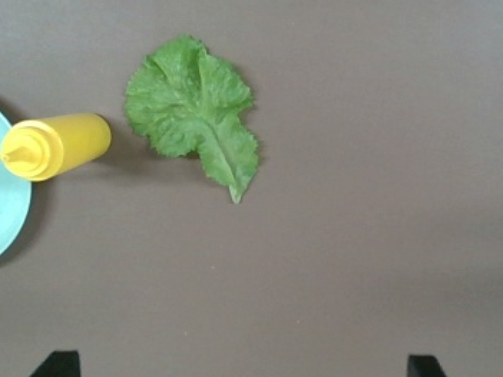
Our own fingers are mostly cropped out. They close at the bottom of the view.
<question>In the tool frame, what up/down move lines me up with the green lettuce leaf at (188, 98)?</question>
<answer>Up: 8.1 centimeters.</answer>
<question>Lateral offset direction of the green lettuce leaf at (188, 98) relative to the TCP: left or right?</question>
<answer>Left.</answer>
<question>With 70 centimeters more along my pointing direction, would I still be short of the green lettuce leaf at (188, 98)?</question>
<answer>No</answer>
